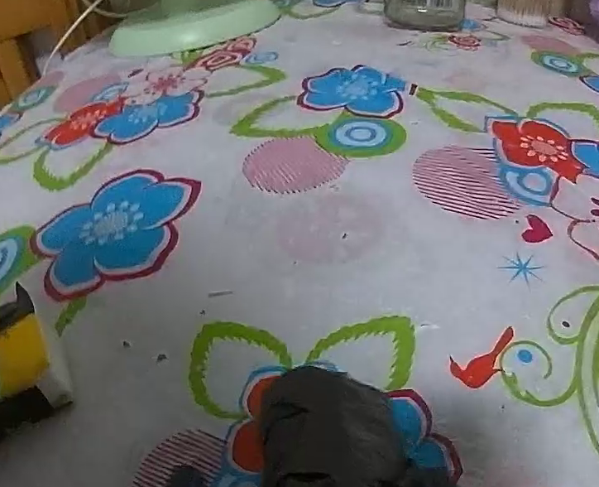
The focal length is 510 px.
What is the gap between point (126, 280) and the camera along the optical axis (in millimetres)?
204

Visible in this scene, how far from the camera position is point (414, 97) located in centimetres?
31.3

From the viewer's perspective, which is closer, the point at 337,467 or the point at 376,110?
the point at 337,467

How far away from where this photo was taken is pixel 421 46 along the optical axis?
394 mm

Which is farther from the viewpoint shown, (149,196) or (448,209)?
(149,196)

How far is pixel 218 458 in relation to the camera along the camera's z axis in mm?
140

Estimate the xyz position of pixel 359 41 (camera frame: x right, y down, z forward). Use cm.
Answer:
(4.9, -17.3, 40.9)

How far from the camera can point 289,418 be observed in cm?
11.6

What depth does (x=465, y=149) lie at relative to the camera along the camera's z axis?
261 mm

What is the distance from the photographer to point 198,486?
0.10 m

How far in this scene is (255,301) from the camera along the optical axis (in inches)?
7.40

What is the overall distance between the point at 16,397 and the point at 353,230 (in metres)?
0.15

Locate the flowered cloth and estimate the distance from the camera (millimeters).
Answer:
(355, 245), 206 millimeters

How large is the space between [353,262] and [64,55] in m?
0.58

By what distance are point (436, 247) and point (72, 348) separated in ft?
0.49

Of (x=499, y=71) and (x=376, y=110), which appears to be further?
(x=499, y=71)

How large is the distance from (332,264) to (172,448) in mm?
93

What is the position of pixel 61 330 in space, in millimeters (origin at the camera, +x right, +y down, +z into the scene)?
(-96, 31, 187)
